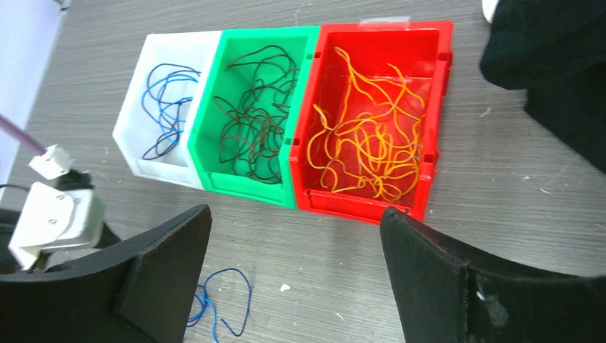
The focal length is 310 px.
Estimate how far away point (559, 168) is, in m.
0.27
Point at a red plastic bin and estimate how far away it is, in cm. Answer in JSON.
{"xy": [413, 48], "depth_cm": 29.0}
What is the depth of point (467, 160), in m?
0.30
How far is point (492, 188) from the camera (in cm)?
28.7
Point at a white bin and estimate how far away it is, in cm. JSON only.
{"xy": [186, 49], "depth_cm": 38.9}
